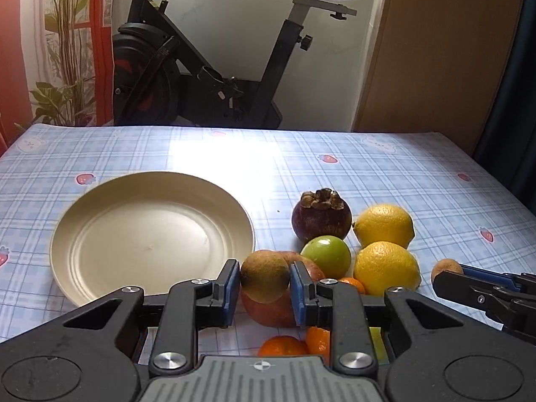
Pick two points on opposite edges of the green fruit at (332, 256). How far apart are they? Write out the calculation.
True size ≈ 4.3 cm
Edges: (312, 239), (348, 270)
Size in pixels = √((348 − 312)² + (270 − 239)²) = 48 px
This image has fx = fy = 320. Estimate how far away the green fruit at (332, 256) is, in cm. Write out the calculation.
Distance from the camera = focal length × true size ÷ size in pixels = 320 × 4.3 ÷ 48 = 28.7 cm
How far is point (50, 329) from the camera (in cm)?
6.2
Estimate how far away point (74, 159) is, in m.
0.401
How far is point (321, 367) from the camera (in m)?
0.059
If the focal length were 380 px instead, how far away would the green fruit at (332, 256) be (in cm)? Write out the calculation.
Distance from the camera = focal length × true size ÷ size in pixels = 380 × 4.3 ÷ 48 = 34.0 cm
